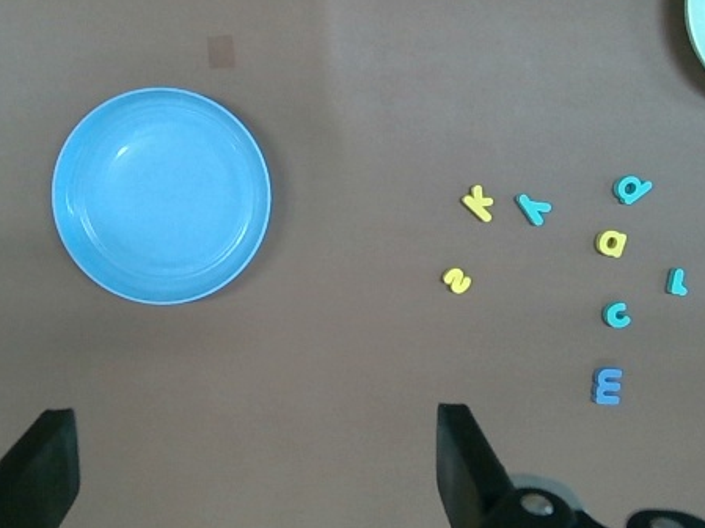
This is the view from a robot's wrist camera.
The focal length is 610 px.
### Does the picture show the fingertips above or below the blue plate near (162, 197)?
below

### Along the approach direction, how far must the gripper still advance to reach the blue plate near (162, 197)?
approx. 40.9 cm

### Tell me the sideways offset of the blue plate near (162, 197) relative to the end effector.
left 11.8 cm

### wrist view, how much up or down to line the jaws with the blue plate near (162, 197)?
up 1.7 cm

